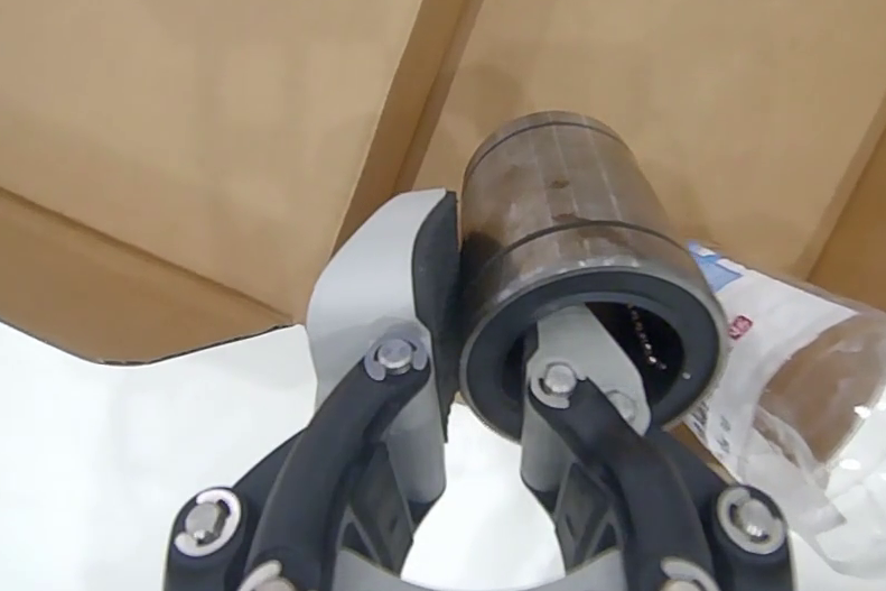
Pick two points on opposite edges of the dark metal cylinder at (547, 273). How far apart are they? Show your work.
Actual size: about 5.0 cm
Edges: (459, 281), (694, 261)
Apparent size = sqrt((694 - 459)^2 + (281 - 261)^2) = 236 px
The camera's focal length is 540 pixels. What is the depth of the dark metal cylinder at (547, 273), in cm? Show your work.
Depth = focal length * actual size / apparent size = 540 * 5.0 / 236 = 11.4 cm
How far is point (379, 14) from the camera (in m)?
0.155
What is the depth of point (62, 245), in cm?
15.8
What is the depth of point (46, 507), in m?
0.248
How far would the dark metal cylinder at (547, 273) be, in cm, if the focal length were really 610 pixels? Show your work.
Depth = focal length * actual size / apparent size = 610 * 5.0 / 236 = 12.9 cm
